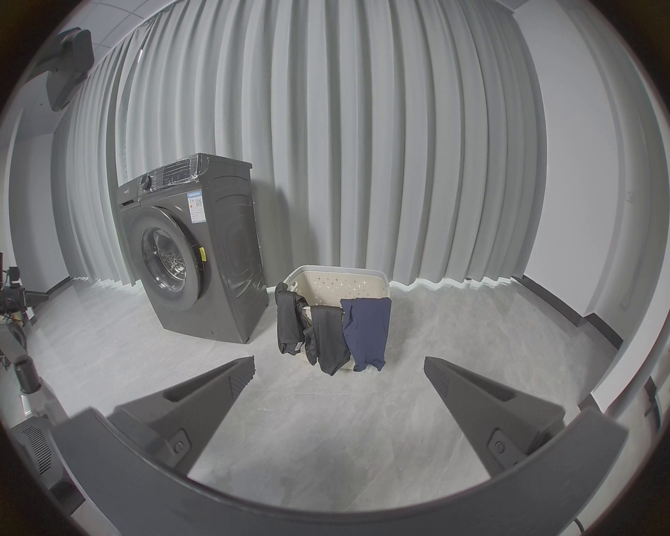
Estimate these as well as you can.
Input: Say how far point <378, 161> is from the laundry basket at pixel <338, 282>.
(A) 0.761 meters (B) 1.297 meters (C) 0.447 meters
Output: A
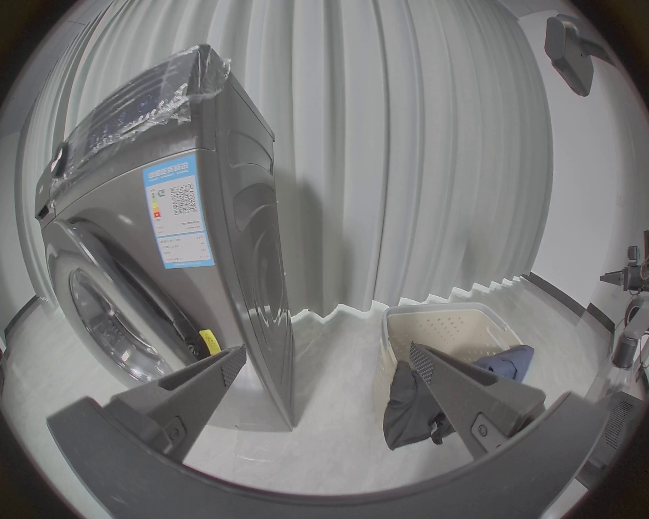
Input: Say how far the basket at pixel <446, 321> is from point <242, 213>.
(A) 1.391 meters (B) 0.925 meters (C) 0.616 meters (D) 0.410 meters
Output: C
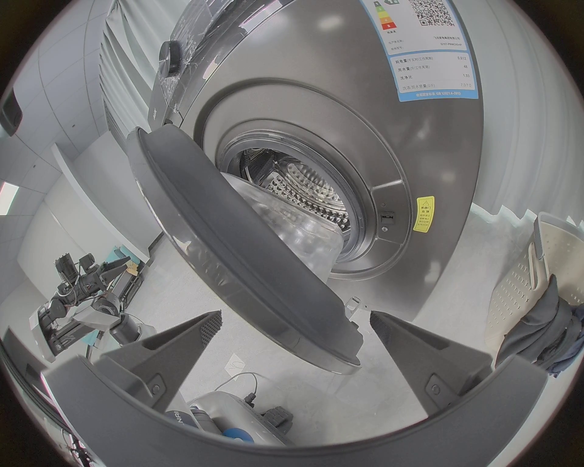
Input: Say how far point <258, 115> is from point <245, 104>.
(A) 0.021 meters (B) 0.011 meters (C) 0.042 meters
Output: A
